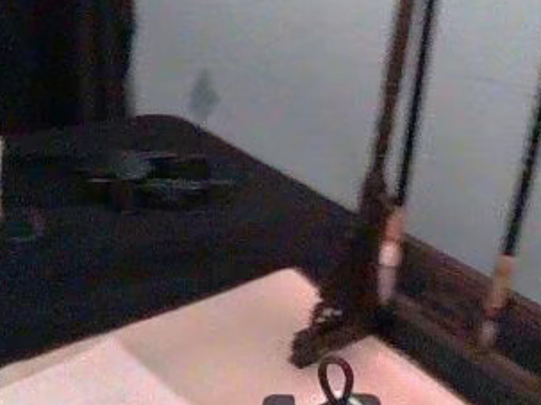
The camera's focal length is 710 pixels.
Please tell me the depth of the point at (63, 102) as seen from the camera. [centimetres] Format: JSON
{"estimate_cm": 110.6}

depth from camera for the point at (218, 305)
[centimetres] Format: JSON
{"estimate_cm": 58.8}

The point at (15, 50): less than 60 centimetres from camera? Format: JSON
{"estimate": false}

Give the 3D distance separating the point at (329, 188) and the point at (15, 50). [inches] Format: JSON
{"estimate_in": 21.3}

